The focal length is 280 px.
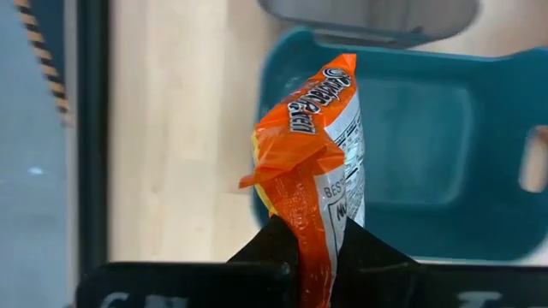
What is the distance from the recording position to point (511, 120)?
0.230 meters

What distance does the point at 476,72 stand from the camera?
0.222 meters

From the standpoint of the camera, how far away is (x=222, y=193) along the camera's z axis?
0.859ft

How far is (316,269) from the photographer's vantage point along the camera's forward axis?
0.071m

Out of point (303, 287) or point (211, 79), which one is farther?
point (211, 79)

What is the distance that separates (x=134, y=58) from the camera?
0.811ft

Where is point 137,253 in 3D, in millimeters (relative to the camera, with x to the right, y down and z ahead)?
(-137, 95, 270)

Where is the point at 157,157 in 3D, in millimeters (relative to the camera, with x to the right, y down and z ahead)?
(-111, 1, 258)

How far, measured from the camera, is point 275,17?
24.3 centimetres

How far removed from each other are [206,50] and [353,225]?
221 mm

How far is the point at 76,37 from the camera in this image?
9.68 inches

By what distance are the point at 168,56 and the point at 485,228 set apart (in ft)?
1.038

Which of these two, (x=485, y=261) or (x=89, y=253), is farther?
(x=89, y=253)

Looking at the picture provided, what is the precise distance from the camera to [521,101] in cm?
21.8

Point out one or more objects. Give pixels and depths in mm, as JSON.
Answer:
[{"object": "orange-and-silver packet", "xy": [312, 171], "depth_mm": 74}]

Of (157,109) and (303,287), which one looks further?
(157,109)

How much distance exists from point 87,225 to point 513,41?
429mm

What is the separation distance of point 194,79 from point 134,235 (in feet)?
0.530
